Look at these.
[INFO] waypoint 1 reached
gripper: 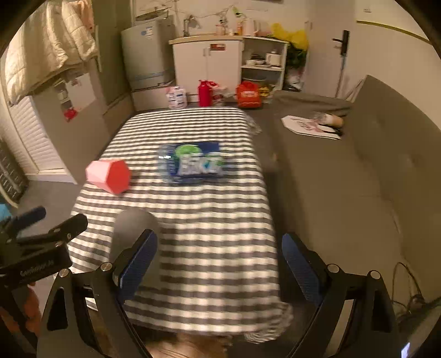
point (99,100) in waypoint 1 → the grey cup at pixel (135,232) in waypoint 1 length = 1.653 meters.
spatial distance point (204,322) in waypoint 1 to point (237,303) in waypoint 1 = 0.050 meters.
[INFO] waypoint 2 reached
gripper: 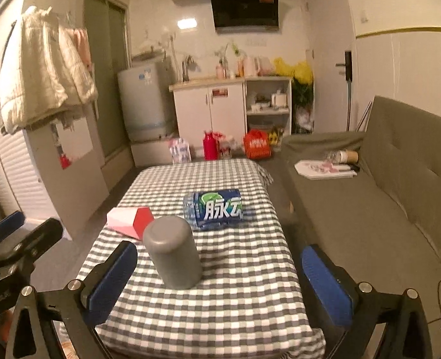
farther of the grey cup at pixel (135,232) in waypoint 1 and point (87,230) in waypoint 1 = Point (87,230) in waypoint 1.
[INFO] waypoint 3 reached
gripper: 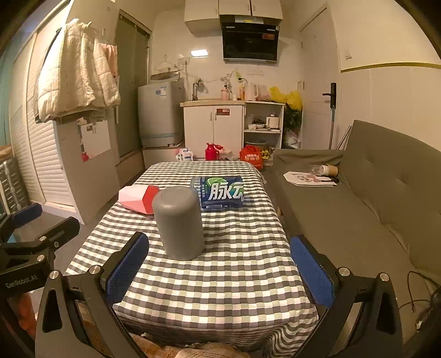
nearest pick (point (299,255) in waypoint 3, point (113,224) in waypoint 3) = Point (299,255) in waypoint 3.
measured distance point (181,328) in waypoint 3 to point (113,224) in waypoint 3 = 0.268 meters.
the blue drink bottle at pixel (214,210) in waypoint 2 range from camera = 0.364 meters.
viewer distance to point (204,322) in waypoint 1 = 0.161 meters.
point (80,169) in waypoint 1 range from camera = 1.015 meters.
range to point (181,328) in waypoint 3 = 0.147 meters.
